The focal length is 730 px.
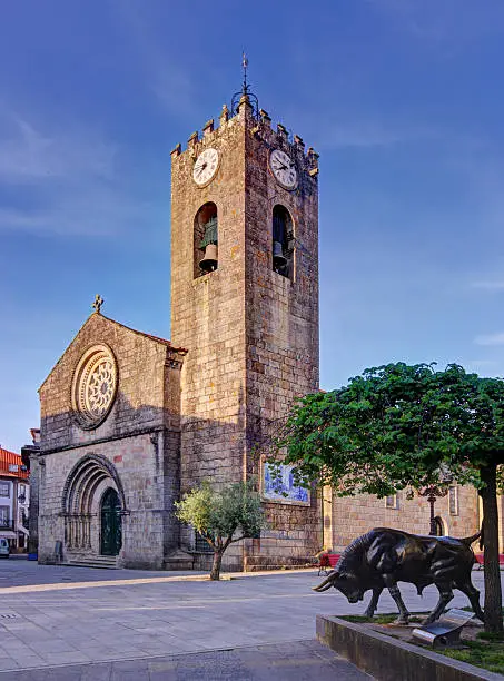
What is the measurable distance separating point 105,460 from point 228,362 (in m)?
7.24

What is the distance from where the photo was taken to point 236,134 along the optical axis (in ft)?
92.9

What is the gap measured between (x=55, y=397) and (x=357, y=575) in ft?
89.1

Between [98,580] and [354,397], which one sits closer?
[354,397]

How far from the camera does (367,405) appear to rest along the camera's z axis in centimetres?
849

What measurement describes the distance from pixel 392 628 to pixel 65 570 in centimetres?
2050

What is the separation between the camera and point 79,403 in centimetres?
3284

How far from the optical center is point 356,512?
30.1 metres

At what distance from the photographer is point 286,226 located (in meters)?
29.9

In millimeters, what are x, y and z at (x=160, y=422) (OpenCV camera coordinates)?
(-3392, 3041, 27250)

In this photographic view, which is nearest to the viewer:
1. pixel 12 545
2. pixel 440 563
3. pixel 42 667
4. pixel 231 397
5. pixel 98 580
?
pixel 42 667

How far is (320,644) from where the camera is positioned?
9.13m

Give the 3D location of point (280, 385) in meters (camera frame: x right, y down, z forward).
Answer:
(1.07, 1.66, 27.00)

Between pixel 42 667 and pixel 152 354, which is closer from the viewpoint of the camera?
pixel 42 667

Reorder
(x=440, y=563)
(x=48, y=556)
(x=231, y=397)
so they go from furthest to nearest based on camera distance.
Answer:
(x=48, y=556) → (x=231, y=397) → (x=440, y=563)

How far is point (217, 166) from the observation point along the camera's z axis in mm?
28891

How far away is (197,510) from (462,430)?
14543mm

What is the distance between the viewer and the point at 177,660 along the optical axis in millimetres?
8062

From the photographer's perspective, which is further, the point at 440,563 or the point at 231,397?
the point at 231,397

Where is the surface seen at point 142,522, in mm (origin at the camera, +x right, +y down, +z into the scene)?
(-3994, 6663, 26844)

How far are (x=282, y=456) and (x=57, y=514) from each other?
12.9 metres

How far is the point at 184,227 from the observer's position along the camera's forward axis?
3028cm

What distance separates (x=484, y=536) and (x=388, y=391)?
7.62ft
